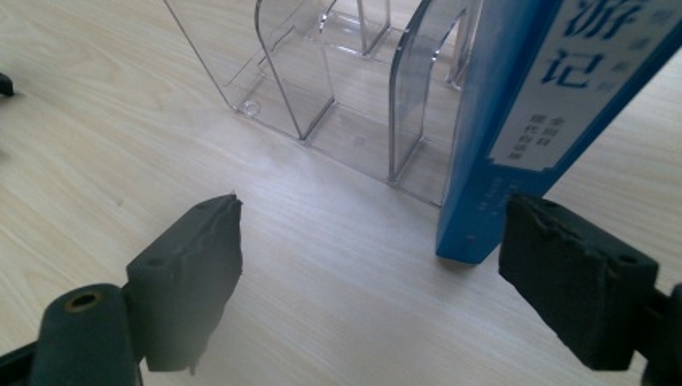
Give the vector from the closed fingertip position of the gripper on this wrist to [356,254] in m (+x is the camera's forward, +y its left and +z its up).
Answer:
(0.122, -0.002, -0.035)

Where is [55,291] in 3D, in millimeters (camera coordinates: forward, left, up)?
(256, 210, -73)

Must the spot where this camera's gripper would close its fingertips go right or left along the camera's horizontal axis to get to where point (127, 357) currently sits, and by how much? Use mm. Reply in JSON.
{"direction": "left", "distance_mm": 39}

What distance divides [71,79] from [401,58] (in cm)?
37.3

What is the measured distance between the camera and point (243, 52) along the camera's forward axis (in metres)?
0.308

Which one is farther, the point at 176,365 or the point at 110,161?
the point at 110,161

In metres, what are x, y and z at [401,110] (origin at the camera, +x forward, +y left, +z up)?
(0.185, -0.032, 0.044)

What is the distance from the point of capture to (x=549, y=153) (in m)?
0.102

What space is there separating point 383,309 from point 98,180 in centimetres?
25.9

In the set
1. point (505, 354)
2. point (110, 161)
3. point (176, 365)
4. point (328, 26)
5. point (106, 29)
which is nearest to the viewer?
point (176, 365)

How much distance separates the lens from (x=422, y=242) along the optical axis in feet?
0.759

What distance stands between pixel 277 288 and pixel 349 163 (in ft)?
0.340

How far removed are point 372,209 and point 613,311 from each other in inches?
7.26

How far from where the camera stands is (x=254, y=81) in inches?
12.33

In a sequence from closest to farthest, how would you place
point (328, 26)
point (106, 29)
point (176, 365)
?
point (176, 365), point (328, 26), point (106, 29)

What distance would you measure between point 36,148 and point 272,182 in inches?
9.48

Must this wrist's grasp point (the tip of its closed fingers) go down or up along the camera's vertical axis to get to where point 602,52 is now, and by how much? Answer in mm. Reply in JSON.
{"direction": "up", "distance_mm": 35}

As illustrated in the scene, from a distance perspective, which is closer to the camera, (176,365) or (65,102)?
(176,365)

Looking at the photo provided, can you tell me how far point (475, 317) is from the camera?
0.680ft

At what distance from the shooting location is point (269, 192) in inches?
10.42

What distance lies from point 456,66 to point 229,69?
0.185 meters

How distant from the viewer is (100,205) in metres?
0.284

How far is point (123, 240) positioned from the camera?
0.266 metres

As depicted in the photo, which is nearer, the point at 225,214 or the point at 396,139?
the point at 225,214

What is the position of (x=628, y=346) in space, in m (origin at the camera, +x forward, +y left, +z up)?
(0.066, -0.055, -0.029)

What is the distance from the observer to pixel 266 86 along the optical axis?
1.015ft

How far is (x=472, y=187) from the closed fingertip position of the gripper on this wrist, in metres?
0.046
